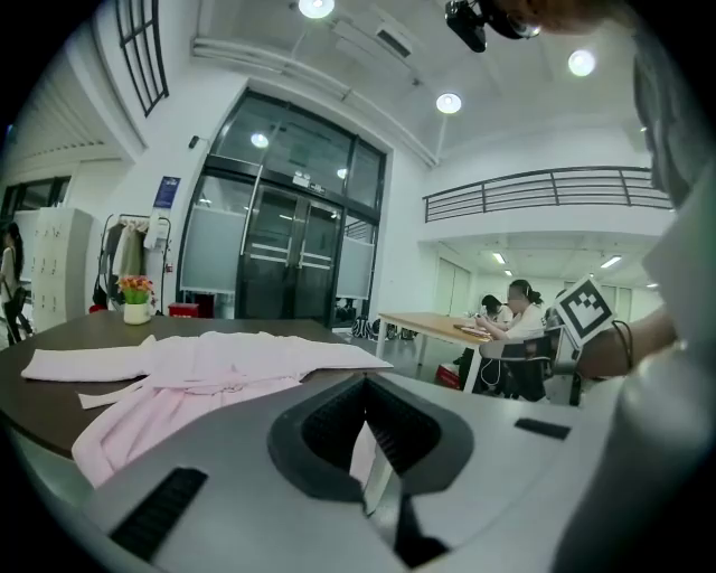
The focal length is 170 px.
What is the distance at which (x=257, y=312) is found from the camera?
244.2cm

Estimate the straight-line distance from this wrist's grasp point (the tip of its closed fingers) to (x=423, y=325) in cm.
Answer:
132.5

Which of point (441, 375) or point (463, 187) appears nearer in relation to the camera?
point (441, 375)

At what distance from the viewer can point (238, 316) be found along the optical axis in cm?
224.0

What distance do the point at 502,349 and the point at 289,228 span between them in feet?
9.860

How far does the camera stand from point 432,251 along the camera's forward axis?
4.506m

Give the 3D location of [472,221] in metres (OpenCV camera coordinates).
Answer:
(2.350, -1.431, 3.060)

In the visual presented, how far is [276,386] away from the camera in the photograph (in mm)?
292

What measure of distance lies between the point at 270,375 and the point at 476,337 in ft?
4.035

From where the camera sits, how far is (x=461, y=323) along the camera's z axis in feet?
4.582

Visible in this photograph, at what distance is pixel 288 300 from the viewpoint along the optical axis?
2720 millimetres

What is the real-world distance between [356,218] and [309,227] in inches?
43.07

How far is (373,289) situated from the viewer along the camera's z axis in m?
3.672

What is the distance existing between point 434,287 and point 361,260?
2.488m

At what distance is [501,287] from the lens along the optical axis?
216.98 inches

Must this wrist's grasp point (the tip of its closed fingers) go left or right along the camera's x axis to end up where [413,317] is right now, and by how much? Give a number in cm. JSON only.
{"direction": "right", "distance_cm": 51.8}

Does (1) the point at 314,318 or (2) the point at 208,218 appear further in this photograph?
(1) the point at 314,318

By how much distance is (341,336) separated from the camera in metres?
3.114

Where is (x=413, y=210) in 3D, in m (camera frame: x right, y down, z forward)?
(1.302, -1.946, 3.915)

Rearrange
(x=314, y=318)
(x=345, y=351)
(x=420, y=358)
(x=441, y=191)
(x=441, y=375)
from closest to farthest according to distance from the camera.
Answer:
(x=345, y=351) → (x=441, y=375) → (x=420, y=358) → (x=314, y=318) → (x=441, y=191)

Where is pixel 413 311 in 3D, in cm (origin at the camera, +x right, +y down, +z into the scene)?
(134.2, 59.2, 423.0)

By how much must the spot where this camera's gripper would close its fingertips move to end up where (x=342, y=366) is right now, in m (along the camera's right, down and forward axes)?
(-0.060, 0.170, 0.350)

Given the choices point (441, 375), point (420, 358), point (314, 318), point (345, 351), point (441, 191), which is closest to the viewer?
point (345, 351)

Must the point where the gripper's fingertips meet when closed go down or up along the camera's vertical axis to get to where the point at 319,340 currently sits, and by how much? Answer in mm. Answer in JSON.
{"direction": "down", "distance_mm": 160}

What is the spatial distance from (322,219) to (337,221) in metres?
0.304

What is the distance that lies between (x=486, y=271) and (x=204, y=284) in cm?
845.6

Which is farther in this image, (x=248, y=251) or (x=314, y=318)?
(x=314, y=318)
